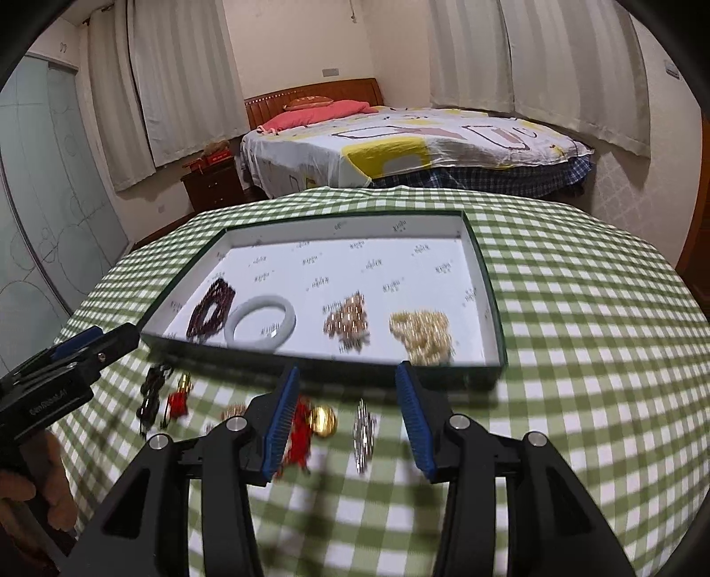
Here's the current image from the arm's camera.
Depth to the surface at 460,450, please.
around 65 mm
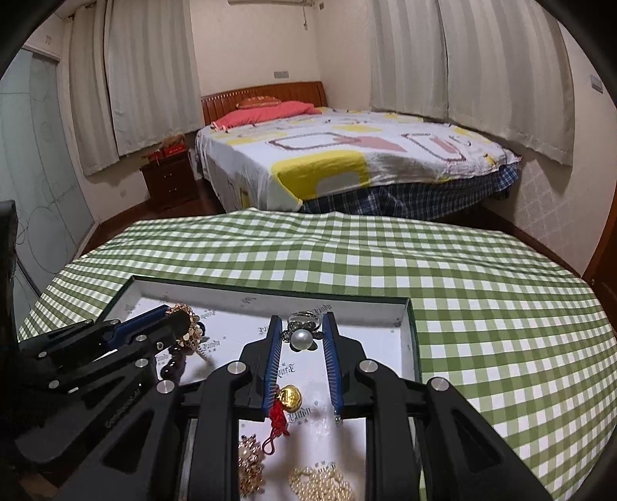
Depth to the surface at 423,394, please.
around 63 mm
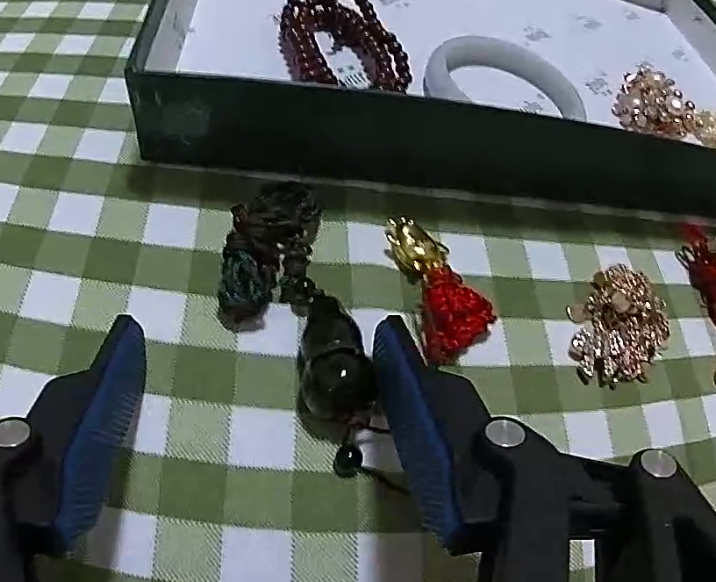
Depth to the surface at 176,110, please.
around 136 mm
